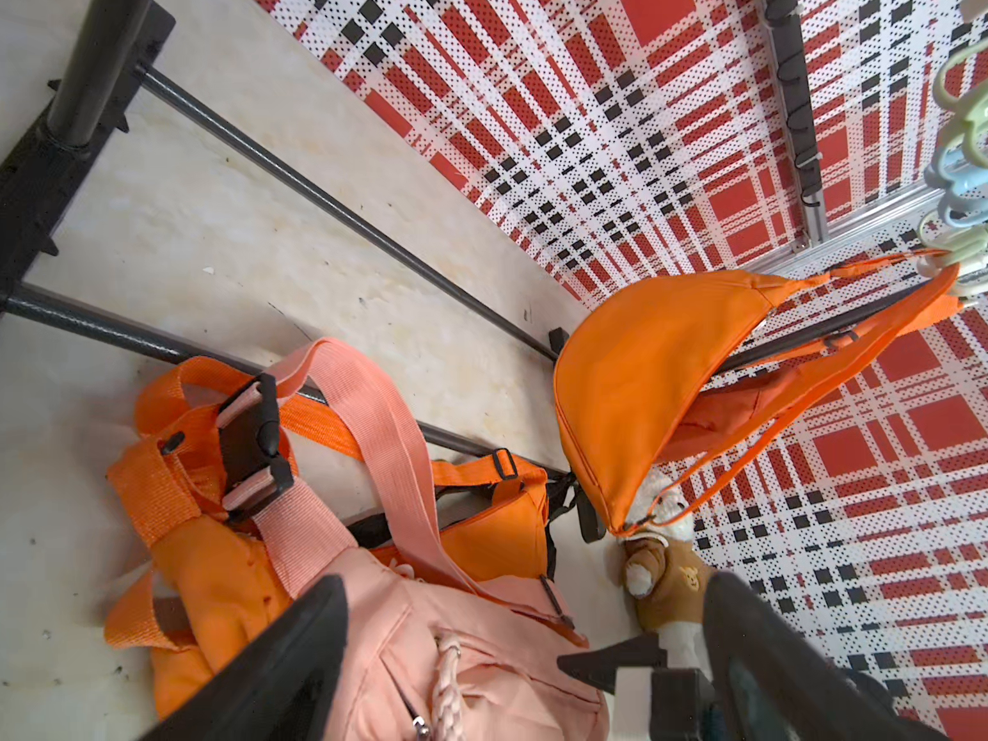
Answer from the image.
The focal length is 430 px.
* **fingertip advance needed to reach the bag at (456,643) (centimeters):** 9
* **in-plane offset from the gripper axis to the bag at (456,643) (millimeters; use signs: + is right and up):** -39, -163
